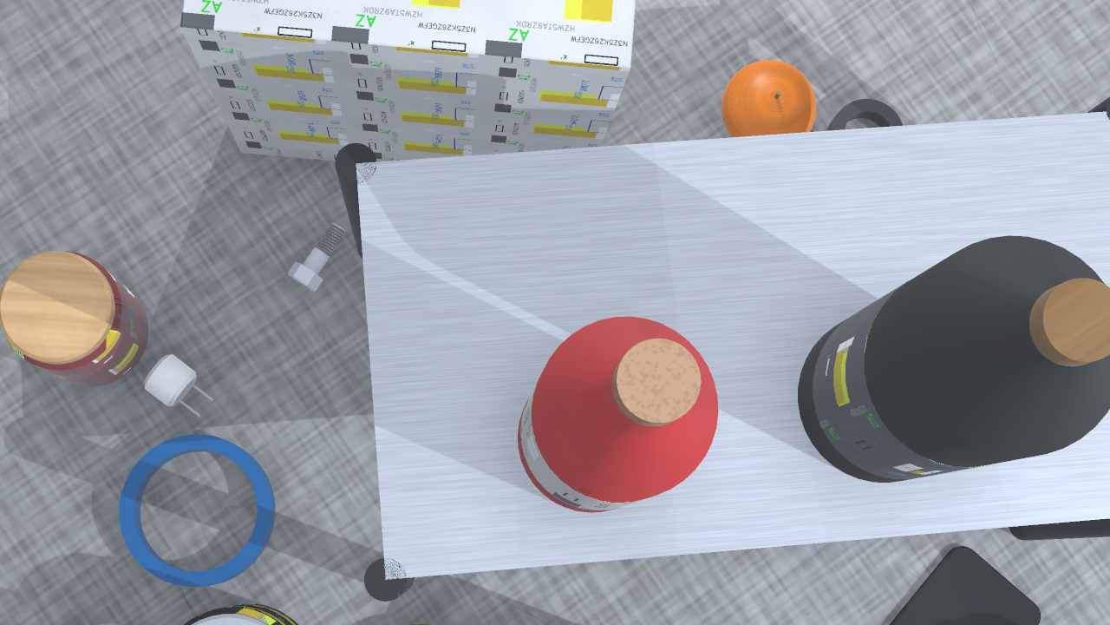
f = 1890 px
At what distance from the camera does the jar at pixel (73, 319) appear, in mm? A rough figure will do. Format: JSON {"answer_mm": 1084}
At what distance from the camera does the bottle at pixel (963, 365) appear, in mm? A rough figure will do. Format: JSON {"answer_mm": 718}
At what distance from the camera does the box at pixel (413, 74) appear, in mm? A rough figure will do. Format: JSON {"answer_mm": 1000}
At what distance from the camera does the spot at pixel (36, 224) appear, in mm? A rough figure will do. Format: JSON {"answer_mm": 1218}
